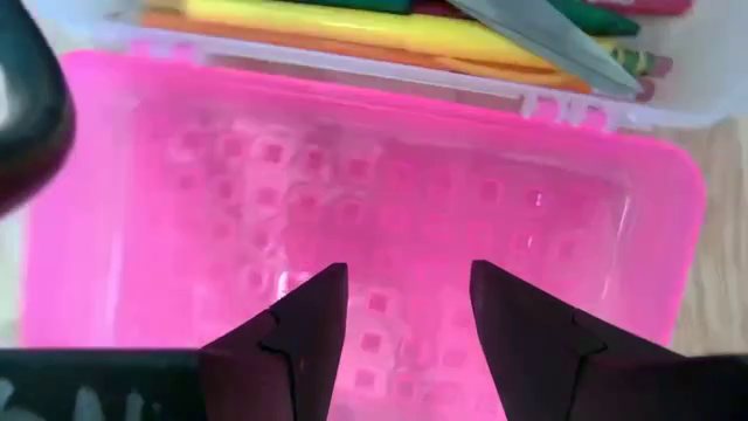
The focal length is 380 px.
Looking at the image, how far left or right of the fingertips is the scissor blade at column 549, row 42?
Right: 47mm
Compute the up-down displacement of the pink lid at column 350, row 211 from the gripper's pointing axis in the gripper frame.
Up: 5mm
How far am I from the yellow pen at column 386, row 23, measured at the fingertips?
87mm
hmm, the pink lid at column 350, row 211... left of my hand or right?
Left
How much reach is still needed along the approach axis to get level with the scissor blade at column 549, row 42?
40mm
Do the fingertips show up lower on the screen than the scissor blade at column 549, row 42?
Yes
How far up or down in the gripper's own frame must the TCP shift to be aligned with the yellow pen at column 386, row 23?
Up: 73mm
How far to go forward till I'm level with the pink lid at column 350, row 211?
45mm
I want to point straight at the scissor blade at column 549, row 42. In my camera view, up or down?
Up
